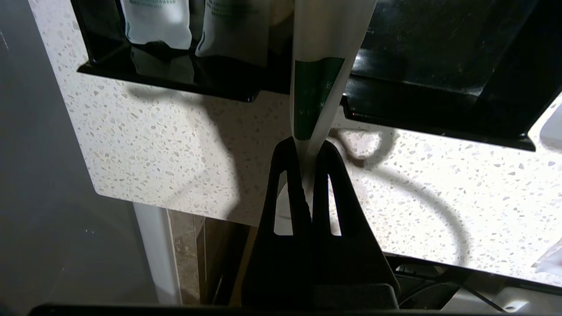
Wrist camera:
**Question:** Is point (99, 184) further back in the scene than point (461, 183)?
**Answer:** yes

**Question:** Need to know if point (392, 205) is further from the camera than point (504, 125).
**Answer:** yes

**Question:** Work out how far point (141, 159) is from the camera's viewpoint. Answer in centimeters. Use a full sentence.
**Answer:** The camera is separated from point (141, 159) by 23.0cm.

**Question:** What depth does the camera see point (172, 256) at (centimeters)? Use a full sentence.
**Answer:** The distance between the lens and point (172, 256) is 73.5cm.

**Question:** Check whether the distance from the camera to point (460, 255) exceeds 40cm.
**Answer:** no

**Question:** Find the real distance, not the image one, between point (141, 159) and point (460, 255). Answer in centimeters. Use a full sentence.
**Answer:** The vector from point (141, 159) to point (460, 255) has a length of 27.8cm.

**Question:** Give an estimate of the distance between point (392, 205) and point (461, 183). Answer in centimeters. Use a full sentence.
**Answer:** As the crow flies, point (392, 205) to point (461, 183) is 5.0cm.

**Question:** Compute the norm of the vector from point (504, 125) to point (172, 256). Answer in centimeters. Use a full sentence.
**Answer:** A straight line from point (504, 125) to point (172, 256) would be 75.9cm long.

